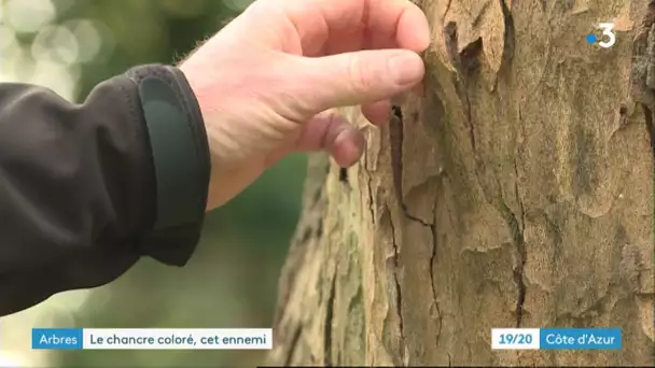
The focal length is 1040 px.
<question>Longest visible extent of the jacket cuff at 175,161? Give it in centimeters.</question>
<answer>10.8 cm.</answer>
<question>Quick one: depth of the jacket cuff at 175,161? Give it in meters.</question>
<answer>0.562 m.</answer>
